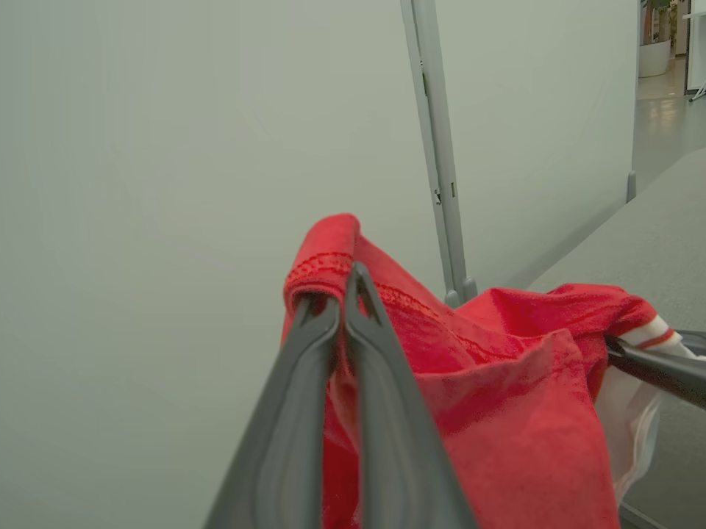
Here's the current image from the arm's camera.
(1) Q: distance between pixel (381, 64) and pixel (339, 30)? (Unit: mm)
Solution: 103 mm or so.
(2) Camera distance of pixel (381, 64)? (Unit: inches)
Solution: Maybe 25.1 in.
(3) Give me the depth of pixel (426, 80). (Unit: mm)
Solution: It's 722 mm away.
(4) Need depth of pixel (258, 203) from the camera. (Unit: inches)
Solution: 22.2 in.
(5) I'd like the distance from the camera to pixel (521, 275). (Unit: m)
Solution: Depth: 1.070 m.
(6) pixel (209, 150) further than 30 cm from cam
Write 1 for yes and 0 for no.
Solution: 1
